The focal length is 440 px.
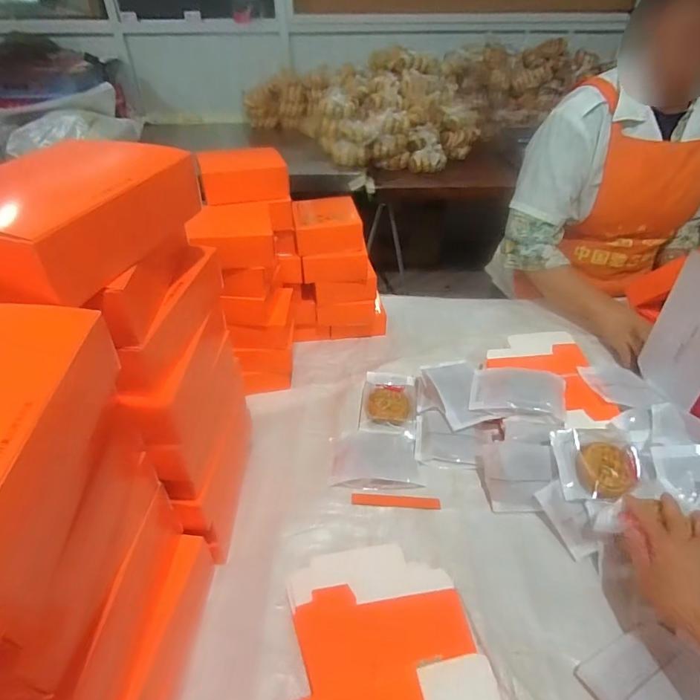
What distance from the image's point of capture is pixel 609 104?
860 millimetres

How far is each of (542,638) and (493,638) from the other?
0.055 m

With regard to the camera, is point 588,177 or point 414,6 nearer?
point 588,177

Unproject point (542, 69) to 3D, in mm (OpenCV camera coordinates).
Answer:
(894, -1306, 2049)

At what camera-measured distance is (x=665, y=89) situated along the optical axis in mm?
827

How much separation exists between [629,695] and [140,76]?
114.32 inches

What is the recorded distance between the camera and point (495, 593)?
0.512 m

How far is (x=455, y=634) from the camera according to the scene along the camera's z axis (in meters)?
0.466

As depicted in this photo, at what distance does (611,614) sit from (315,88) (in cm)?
226.0

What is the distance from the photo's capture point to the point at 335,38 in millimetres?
2175

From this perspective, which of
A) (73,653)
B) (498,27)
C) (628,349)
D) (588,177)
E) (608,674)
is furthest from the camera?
(498,27)

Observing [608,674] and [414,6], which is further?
[414,6]

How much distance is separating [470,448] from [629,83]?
0.779m

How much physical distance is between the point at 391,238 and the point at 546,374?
137.7 centimetres

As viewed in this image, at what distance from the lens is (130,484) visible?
345 mm

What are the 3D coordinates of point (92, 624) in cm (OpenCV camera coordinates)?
(-17.3, 18.5, 29.6)

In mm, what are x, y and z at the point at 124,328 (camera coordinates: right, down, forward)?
(-156, -15, 304)

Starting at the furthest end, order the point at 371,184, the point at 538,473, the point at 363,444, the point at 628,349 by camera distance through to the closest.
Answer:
the point at 371,184 > the point at 628,349 > the point at 363,444 > the point at 538,473

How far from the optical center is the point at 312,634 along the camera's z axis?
18.26 inches

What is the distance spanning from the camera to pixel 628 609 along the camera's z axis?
485 millimetres

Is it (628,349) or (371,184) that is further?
(371,184)

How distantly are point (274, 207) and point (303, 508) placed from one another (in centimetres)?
44.9

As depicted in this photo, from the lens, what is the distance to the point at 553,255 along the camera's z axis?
3.010 ft
